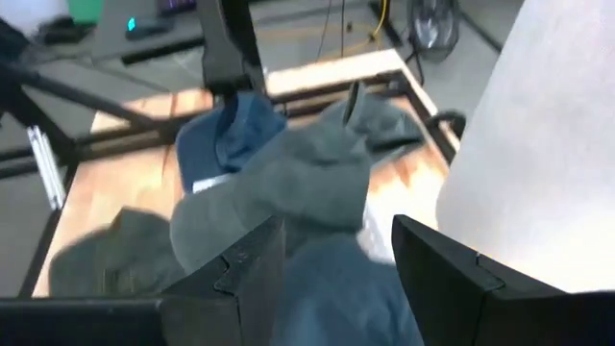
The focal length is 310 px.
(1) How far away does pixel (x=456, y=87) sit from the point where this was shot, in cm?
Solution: Close to 194.3 cm.
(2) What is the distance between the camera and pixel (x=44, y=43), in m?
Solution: Estimated at 2.846 m.
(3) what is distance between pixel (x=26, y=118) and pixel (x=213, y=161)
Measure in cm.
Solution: My estimate is 33.5 cm.
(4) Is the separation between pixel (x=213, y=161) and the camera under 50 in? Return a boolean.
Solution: true
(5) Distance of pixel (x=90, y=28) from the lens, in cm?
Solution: The camera is 292.7 cm from pixel (x=90, y=28).
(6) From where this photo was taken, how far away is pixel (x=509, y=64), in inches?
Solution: 6.9 in.
